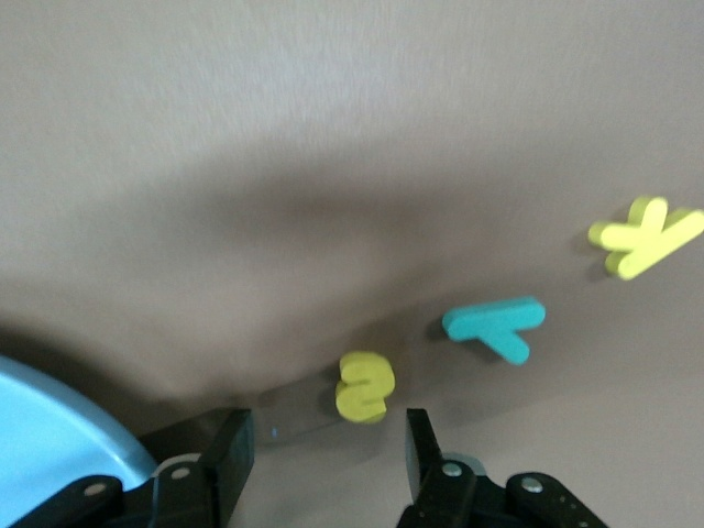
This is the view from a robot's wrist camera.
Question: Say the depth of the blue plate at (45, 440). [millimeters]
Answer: Roughly 145 mm

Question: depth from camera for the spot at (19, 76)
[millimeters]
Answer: Roughly 124 mm

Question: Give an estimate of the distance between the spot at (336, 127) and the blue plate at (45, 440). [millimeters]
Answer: Roughly 144 mm

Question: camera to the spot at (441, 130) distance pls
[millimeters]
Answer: Roughly 136 mm

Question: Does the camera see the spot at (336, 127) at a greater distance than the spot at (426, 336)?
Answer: No

